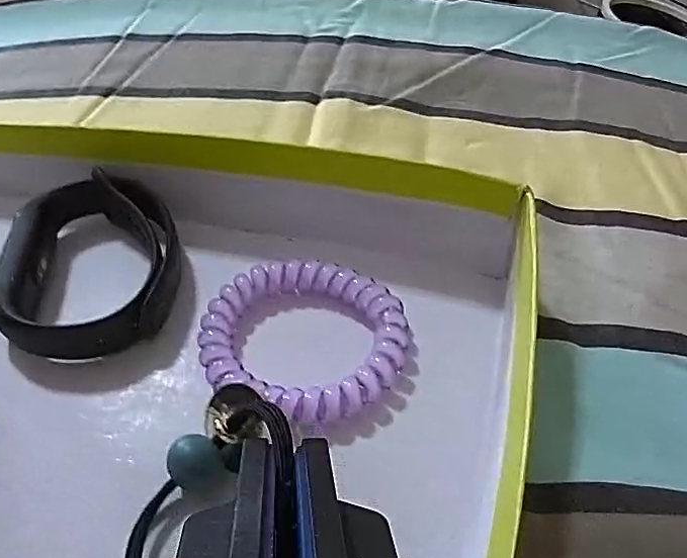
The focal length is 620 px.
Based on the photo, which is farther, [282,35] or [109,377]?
[282,35]

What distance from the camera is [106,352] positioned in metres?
0.16

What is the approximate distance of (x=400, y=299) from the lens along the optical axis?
17.4 centimetres

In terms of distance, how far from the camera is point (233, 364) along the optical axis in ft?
0.50

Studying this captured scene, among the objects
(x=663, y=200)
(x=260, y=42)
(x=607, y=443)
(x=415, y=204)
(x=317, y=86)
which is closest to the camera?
(x=607, y=443)

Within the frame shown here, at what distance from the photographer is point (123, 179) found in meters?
0.19

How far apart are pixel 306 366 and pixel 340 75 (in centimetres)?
14.8

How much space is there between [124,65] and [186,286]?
15.4 cm

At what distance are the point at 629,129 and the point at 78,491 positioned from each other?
0.771ft

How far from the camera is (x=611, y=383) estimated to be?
6.11 inches

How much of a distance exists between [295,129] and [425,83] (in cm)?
6.2

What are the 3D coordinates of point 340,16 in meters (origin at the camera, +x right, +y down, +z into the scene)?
(0.001, -0.131, 0.293)

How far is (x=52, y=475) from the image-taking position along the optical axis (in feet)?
0.45

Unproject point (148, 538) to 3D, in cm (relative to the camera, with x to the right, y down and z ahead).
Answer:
(-4.3, 5.8, 12.6)

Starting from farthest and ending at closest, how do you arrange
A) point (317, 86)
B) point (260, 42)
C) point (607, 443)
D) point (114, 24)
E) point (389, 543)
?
point (114, 24), point (260, 42), point (317, 86), point (607, 443), point (389, 543)

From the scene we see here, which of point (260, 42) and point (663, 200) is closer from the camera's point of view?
point (663, 200)

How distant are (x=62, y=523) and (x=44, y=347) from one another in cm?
4.9

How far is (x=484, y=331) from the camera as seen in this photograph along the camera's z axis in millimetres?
167

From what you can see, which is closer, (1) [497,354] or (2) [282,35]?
(1) [497,354]

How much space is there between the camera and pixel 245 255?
0.18 metres

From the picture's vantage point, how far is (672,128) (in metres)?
0.23

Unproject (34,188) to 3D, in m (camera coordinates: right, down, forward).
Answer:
(-0.108, -0.033, 0.200)
